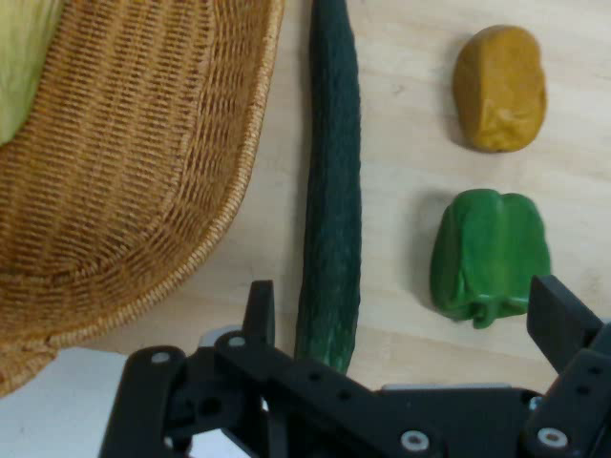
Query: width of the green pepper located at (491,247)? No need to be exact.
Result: 3 inches.
